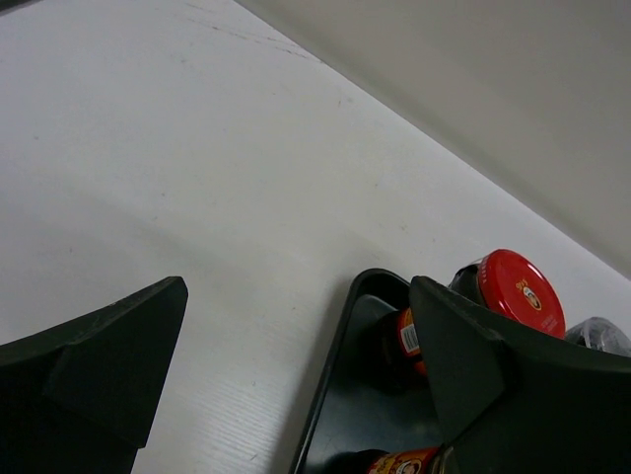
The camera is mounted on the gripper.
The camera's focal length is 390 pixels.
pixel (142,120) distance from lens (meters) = 0.338
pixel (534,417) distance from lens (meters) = 0.067
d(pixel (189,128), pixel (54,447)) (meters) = 0.324
